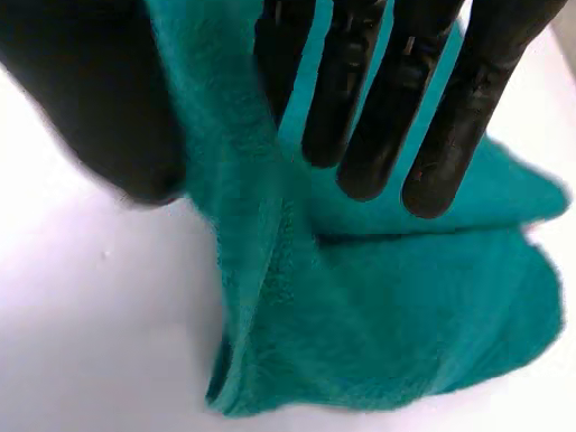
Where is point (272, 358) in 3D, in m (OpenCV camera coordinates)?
(-0.007, 0.069, 0.215)

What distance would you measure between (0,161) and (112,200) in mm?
51

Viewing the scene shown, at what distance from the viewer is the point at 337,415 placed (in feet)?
0.784

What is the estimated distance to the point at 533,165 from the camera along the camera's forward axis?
0.454 meters

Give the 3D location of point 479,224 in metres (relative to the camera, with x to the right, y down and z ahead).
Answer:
(0.152, 0.007, 0.349)

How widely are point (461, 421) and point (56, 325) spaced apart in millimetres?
244

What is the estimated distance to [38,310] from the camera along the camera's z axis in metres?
0.185

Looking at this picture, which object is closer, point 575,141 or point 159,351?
point 159,351

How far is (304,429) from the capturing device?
0.226 metres

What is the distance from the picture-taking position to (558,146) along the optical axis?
0.506 m

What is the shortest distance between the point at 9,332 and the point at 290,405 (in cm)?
13.4

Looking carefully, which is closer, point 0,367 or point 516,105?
point 0,367

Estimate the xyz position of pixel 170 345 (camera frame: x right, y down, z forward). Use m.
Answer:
(-0.055, 0.061, 0.207)

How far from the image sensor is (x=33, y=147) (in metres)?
0.207

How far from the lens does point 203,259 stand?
0.759ft

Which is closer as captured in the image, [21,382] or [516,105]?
[21,382]

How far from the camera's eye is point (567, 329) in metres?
0.379

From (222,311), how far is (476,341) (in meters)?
0.173

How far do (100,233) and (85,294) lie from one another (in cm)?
3.0

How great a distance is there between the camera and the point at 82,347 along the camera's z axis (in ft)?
0.620

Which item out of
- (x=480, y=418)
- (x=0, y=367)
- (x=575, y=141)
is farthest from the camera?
(x=575, y=141)

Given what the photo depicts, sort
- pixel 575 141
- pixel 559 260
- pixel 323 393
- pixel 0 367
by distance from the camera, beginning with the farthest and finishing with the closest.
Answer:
pixel 575 141, pixel 559 260, pixel 323 393, pixel 0 367
